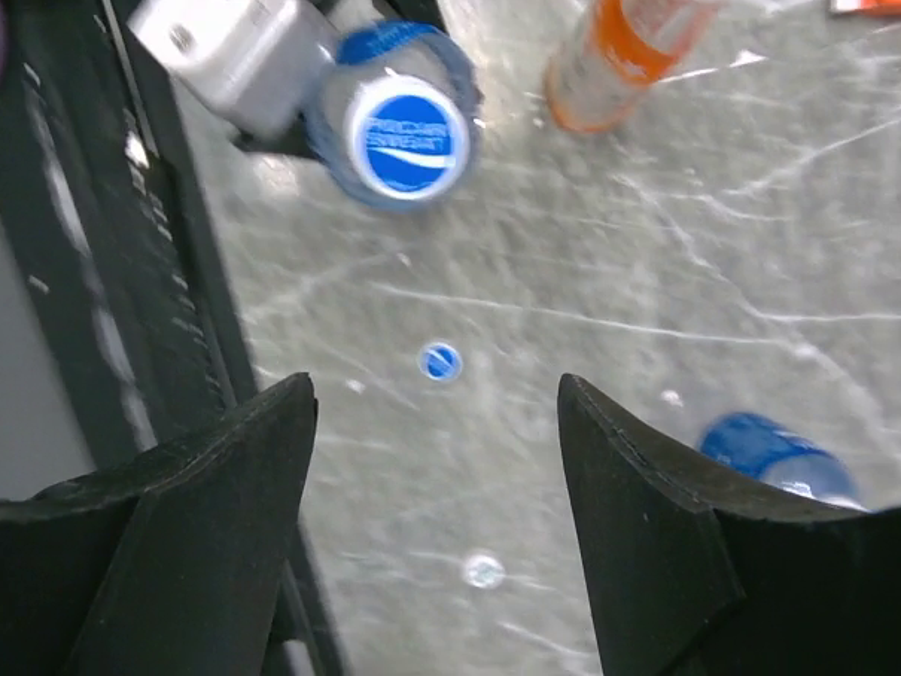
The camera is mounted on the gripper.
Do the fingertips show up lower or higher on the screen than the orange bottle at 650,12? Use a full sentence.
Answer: The fingertips are lower in the picture.
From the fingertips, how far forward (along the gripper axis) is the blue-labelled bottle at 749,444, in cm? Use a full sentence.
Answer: In the gripper's forward direction, the gap from the tips to the blue-labelled bottle at 749,444 measures 8 centimeters.
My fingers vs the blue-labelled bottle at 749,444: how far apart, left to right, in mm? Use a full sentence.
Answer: The horizontal offset in the image from the tool tip to the blue-labelled bottle at 749,444 is 175 millimeters right.
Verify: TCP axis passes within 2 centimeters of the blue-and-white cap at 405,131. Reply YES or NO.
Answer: NO.
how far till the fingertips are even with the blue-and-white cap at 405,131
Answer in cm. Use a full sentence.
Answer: Moving straight along its axis, the tool tip reaches the level of the blue-and-white cap at 405,131 after 5 centimeters.
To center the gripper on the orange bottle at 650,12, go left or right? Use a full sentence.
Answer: To line up with the orange bottle at 650,12, the gripper must shift right.
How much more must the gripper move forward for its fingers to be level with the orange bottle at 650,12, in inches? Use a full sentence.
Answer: The axial distance from the jaws to the orange bottle at 650,12 is 7 inches.
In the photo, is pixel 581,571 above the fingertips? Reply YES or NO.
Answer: NO.
